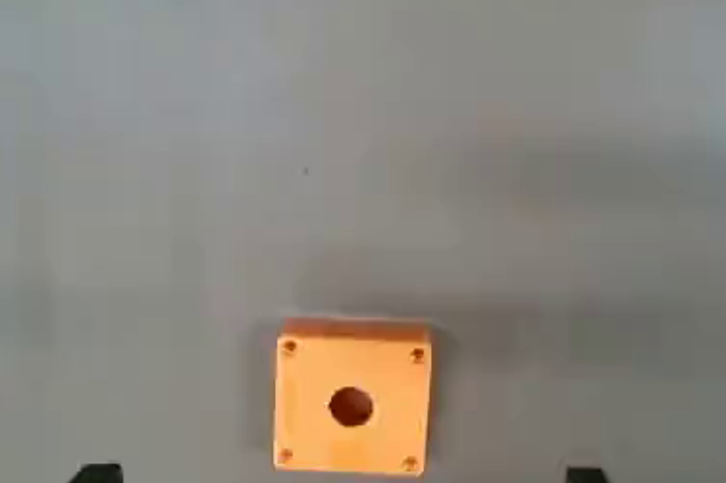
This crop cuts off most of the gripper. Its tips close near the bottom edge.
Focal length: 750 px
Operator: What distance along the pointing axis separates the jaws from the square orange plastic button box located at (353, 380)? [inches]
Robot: About 8.3 in.
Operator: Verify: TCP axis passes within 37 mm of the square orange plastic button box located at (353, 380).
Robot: No.
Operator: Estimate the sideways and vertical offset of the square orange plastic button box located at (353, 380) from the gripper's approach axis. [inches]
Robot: Left 0.5 in / down 1.9 in.
